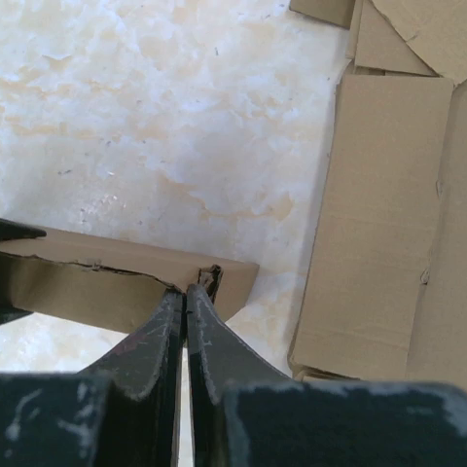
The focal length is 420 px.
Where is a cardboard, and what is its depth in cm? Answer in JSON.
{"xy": [89, 279], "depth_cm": 16.1}
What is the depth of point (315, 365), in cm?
23.9
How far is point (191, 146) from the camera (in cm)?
30.5
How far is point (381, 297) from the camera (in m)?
0.234
